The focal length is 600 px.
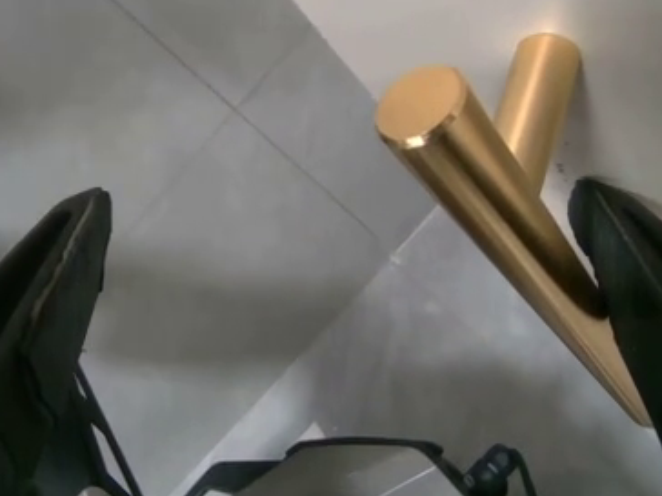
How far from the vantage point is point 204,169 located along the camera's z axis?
664 millimetres

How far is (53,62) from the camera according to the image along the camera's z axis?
0.524m

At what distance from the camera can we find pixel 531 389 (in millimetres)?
751

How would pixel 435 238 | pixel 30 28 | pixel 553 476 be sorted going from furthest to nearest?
pixel 435 238 > pixel 553 476 > pixel 30 28

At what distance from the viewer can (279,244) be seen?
0.786 metres

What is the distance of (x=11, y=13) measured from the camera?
484 millimetres

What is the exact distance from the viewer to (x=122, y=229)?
2.205 ft

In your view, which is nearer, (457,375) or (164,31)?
(164,31)

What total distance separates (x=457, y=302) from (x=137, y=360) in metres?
0.445

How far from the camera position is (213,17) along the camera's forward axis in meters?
0.562

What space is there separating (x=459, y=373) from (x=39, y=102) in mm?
598

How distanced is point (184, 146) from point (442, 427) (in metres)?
0.482

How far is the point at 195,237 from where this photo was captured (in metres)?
0.720

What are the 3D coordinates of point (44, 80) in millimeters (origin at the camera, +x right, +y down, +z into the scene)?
(-263, -153, 531)

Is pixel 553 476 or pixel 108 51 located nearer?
pixel 108 51

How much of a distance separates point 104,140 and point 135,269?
0.592ft

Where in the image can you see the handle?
(499,200)

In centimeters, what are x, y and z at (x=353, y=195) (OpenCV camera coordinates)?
(2.9, -7.0, 79.1)
